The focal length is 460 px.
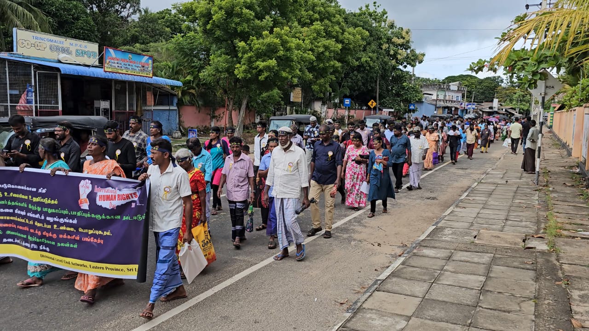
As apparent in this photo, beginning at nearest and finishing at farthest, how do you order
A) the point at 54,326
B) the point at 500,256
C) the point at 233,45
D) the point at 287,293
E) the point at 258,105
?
the point at 54,326
the point at 287,293
the point at 500,256
the point at 233,45
the point at 258,105

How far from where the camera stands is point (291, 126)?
10727 mm

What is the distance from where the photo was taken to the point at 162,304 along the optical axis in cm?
481

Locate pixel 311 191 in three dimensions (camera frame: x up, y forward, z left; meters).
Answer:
(-0.44, 7.58, -0.29)

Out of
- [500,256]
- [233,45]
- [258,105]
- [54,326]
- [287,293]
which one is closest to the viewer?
[54,326]

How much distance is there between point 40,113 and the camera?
1833cm

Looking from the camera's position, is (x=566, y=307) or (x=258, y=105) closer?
(x=566, y=307)

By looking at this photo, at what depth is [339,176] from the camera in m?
7.55

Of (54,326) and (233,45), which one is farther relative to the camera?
(233,45)

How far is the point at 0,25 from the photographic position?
2166 centimetres

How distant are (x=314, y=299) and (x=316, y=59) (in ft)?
91.3

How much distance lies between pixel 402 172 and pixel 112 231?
9661 mm

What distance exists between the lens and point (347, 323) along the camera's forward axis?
4.26m

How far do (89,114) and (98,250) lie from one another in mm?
20036

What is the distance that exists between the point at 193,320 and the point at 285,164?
2614 millimetres

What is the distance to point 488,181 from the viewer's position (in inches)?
548

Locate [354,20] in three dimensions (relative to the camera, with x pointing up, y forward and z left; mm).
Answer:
(12758, 40219, -5253)

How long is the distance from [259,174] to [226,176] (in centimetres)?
58

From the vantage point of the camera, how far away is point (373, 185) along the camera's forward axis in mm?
9195

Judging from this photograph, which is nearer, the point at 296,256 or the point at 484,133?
the point at 296,256

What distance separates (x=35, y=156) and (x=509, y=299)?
6.82m

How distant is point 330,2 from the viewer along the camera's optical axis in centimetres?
3778

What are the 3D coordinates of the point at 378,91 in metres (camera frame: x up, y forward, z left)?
(7.22, 44.59, -8.21)
